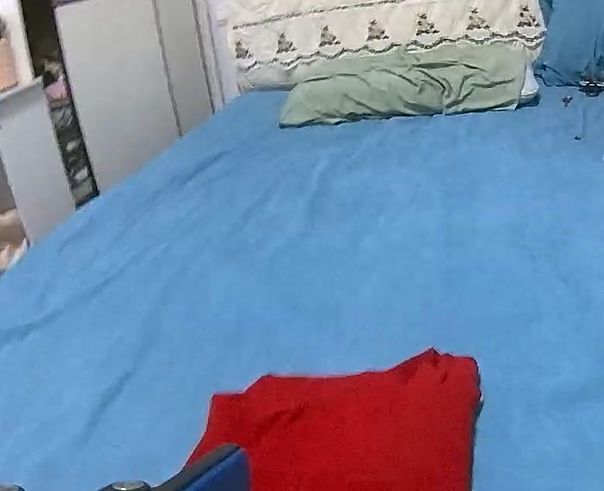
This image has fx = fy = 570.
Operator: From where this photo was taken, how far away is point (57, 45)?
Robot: About 141 cm.
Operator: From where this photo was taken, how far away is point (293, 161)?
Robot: About 133 cm.
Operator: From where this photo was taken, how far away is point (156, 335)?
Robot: About 76 cm.
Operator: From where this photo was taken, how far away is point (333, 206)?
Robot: About 105 cm.
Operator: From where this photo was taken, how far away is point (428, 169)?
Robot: About 113 cm.
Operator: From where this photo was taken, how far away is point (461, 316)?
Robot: About 65 cm.
